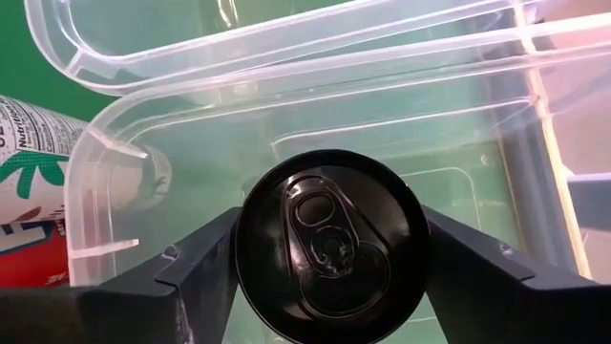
Q1. How far must the fingertips go to be at the black soda can @ <330, 234>? Round it.
A1. 0.02 metres

